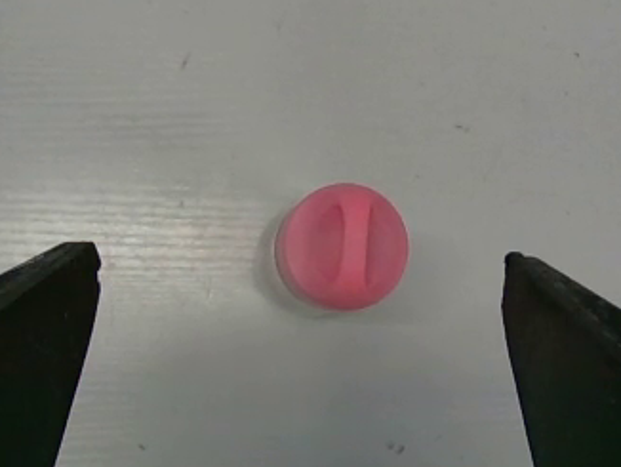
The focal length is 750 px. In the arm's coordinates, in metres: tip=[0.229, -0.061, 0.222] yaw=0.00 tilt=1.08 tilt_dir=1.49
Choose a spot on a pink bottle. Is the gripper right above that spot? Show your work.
Pink bottle: pixel (343, 246)
Where the gripper would land: (245, 301)
Offset right in the image ~ 0.023 m
Offset up in the image ~ 0.013 m
Image right, in the arm's axes = (cos(yaw), sin(yaw)) = (cos(0.00), sin(0.00)) = (1.000, 0.000)
Image up, in the arm's axes = (-sin(yaw), cos(yaw)) = (0.000, 1.000)
Move = offset right * image right + offset up * image up = 0.023 * (1.000, 0.000) + 0.013 * (0.000, 1.000) = (0.023, 0.013) m
Goal = tip + move = (0.229, -0.061) + (0.023, 0.013) = (0.252, -0.048) m
Distance to move = sqrt(0.023**2 + 0.013**2) = 0.026 m
Lined up (within 0.02 m)? 0.026 >= 0.02, so no
